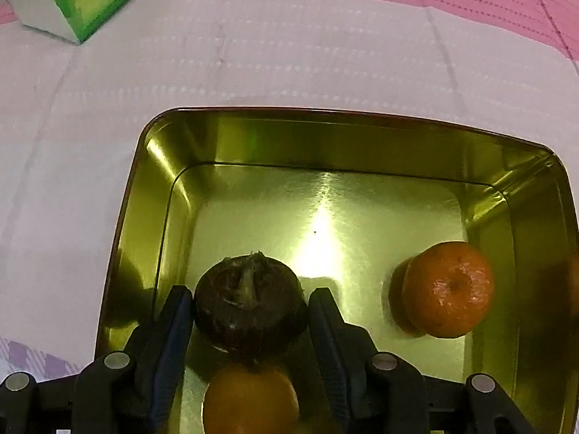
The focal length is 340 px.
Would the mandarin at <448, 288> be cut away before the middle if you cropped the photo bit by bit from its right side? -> Yes.
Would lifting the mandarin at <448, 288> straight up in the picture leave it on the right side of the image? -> Yes.
